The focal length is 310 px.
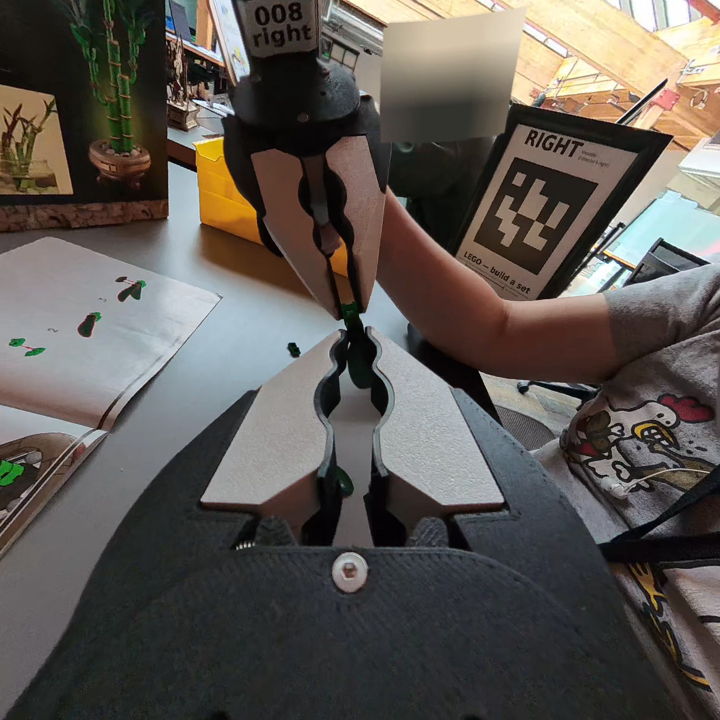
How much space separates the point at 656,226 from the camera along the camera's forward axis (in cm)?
440.3

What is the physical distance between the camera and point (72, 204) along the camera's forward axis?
328mm

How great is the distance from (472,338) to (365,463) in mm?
199

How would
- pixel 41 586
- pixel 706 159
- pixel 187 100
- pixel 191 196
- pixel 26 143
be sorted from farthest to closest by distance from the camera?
pixel 706 159 → pixel 187 100 → pixel 191 196 → pixel 26 143 → pixel 41 586

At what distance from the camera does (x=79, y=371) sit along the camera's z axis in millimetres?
218

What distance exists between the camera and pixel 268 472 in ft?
0.23

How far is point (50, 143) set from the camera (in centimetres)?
29.0

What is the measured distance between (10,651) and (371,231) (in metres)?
0.24

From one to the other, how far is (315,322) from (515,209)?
1.461 ft

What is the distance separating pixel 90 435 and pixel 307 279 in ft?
0.56

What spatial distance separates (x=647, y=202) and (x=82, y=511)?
7292 millimetres

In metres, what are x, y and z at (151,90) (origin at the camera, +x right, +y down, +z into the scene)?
(-0.231, -0.298, 0.338)

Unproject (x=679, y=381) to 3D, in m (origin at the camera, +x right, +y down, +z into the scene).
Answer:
(0.291, 0.020, 0.281)

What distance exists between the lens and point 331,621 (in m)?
0.04

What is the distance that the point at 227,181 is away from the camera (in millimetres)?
422

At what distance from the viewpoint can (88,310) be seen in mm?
265

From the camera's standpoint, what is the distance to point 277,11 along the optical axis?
155mm

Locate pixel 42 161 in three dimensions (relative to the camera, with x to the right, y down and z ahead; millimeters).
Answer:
(-303, -189, 292)

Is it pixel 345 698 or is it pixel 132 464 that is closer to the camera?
pixel 345 698

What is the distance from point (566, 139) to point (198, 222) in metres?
0.59

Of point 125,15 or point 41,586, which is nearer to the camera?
point 41,586

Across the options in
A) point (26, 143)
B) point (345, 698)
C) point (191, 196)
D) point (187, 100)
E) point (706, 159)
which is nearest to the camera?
point (345, 698)

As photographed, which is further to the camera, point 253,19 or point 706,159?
point 706,159
